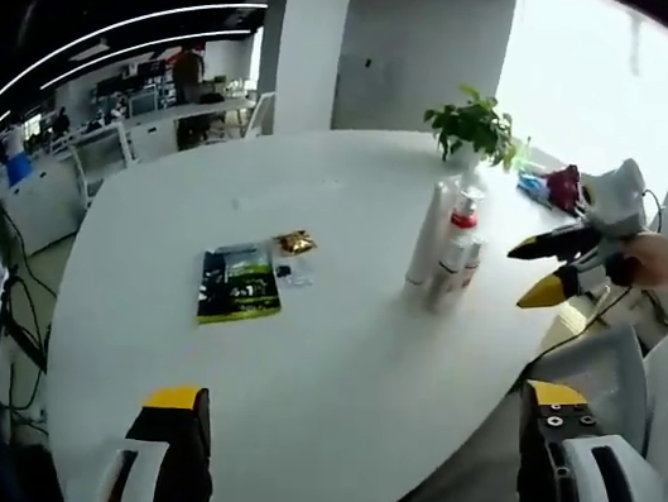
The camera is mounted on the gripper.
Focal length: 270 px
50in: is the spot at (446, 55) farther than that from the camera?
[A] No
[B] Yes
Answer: [B]
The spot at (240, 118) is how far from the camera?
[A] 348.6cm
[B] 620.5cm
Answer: [A]
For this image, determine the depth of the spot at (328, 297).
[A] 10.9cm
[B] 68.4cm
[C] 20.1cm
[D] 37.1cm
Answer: [D]
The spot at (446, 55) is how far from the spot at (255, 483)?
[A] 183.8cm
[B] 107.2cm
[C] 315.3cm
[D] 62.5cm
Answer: [C]
